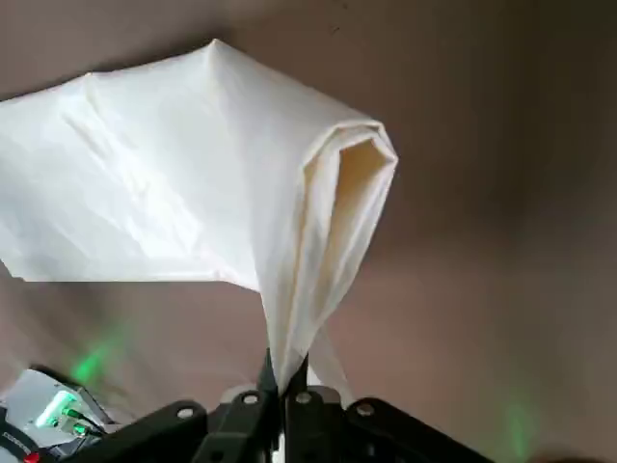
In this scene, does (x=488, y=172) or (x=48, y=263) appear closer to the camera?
(x=488, y=172)

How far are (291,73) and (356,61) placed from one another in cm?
4.9

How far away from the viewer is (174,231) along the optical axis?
40.9 cm

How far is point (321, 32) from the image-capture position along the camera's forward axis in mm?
253

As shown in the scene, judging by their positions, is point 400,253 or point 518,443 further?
point 518,443

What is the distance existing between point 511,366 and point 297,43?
37.2 cm

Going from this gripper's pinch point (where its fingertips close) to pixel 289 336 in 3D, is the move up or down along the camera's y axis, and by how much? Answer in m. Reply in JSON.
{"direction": "up", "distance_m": 0.019}

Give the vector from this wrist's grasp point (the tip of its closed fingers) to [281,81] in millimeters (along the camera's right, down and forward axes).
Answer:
(-5, -131, 32)

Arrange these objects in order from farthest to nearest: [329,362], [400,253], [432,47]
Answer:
[400,253]
[432,47]
[329,362]

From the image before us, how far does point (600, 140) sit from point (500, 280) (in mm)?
136

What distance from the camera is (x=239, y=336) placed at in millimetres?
509

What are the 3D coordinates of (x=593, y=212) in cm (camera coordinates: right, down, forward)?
(20.7, -1.5, 27.0)

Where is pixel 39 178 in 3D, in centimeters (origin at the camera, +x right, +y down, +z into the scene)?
(-31.3, -6.3, 42.8)

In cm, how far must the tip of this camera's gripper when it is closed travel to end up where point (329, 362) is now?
2.3

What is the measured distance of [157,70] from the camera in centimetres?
29.6

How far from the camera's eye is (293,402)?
0.108 meters

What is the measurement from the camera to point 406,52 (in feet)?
0.803

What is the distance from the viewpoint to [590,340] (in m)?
0.337

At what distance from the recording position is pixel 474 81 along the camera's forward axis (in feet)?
0.797

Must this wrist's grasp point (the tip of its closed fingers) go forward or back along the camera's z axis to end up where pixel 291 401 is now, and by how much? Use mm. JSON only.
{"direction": "back", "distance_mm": 46}

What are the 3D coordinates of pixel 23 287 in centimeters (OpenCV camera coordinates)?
(-48.3, 9.2, 62.4)

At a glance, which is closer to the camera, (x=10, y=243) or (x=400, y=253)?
(x=400, y=253)

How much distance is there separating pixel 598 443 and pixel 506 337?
0.630 feet

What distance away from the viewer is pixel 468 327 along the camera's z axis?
1.227 ft

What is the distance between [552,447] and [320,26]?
52.7cm

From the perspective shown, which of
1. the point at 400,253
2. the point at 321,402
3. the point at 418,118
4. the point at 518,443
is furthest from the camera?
the point at 518,443

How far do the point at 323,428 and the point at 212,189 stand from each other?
0.291 metres
